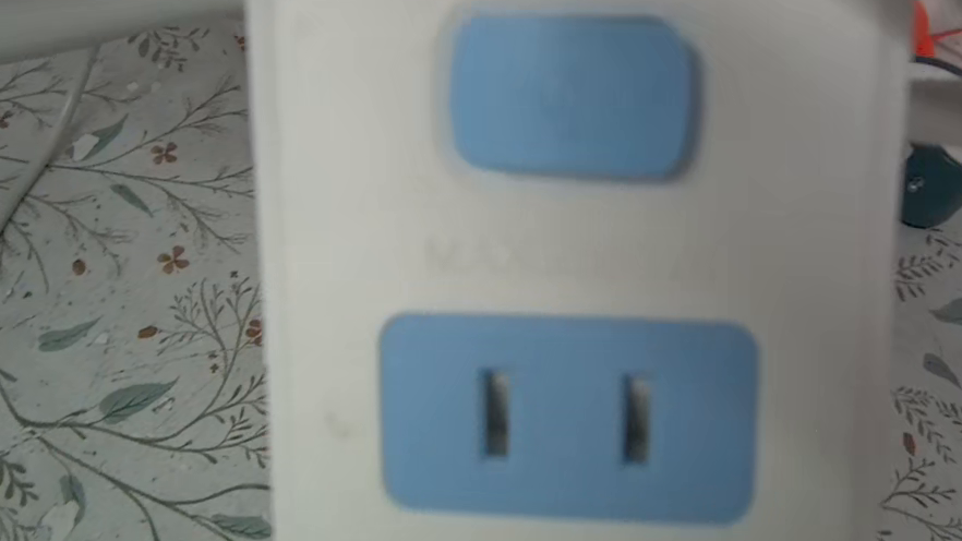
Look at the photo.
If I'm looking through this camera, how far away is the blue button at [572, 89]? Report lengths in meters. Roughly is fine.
0.06 m
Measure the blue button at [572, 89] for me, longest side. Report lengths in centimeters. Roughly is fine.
2 cm
